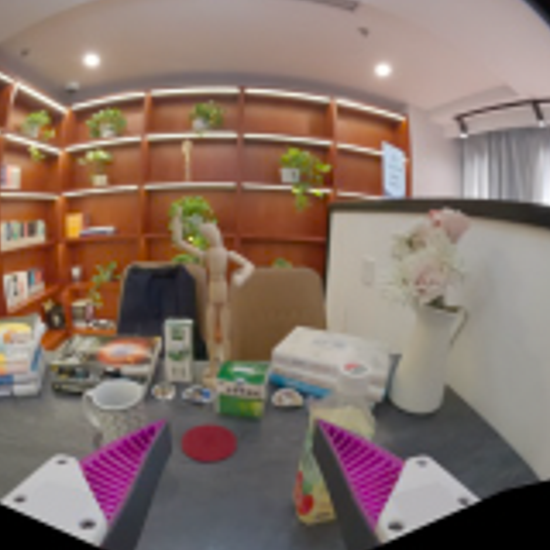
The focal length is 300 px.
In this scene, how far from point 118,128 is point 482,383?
2.743 meters

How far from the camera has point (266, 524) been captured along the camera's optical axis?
26.4 centimetres

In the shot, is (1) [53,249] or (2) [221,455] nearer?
(2) [221,455]

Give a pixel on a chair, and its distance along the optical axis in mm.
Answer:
(170, 300), 1147 mm

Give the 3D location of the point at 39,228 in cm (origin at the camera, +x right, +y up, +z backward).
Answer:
(-195.0, 45.5, -193.4)

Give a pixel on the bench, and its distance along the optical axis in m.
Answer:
(197, 513), 0.268 m

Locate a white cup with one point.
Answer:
[118, 407]

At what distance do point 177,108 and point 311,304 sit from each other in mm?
2118

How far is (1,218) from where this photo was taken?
1475 millimetres

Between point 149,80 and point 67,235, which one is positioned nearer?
point 149,80

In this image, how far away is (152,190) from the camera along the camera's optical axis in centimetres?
236.1

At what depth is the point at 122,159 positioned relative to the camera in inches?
88.12

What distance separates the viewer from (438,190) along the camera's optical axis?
8.402 ft

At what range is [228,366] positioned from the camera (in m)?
0.519

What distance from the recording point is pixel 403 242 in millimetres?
555

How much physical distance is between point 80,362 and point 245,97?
97.92 inches

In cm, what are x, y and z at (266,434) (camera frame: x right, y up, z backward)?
(-0.9, -26.0, -44.4)

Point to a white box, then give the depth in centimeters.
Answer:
(328, 366), 55.6 centimeters

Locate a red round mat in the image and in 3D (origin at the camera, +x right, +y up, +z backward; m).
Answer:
(211,445), at (-0.093, -0.260, -0.401)

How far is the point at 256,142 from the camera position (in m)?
2.427

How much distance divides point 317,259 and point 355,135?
1250mm

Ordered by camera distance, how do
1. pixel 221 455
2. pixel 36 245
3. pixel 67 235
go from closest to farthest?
1. pixel 221 455
2. pixel 36 245
3. pixel 67 235
